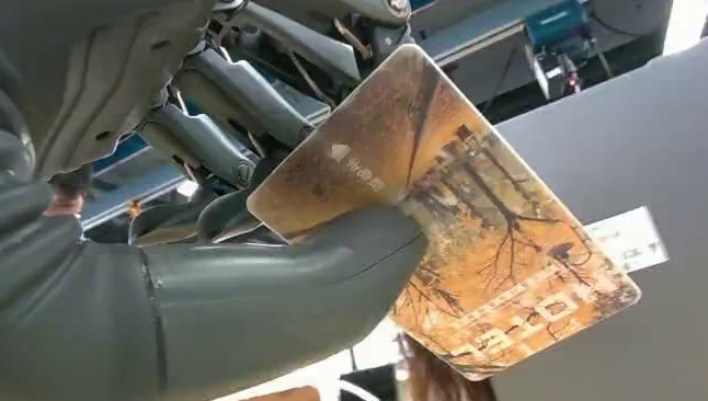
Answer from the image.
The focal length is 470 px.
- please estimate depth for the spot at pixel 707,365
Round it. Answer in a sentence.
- Seen from the camera, the spot at pixel 707,365 lies at a depth of 0.21 metres.
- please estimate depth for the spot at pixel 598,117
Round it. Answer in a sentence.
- Seen from the camera, the spot at pixel 598,117 lies at a depth of 0.25 metres.
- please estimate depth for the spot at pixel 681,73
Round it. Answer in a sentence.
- Seen from the camera, the spot at pixel 681,73 lies at a depth of 0.23 metres.
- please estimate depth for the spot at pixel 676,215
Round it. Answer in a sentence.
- Seen from the camera, the spot at pixel 676,215 lies at a depth of 0.22 metres.
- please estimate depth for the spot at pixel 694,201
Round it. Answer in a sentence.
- Seen from the camera, the spot at pixel 694,201 lies at a depth of 0.22 metres.
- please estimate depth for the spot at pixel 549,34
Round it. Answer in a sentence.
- Seen from the camera, the spot at pixel 549,34 lies at a depth of 1.93 metres.
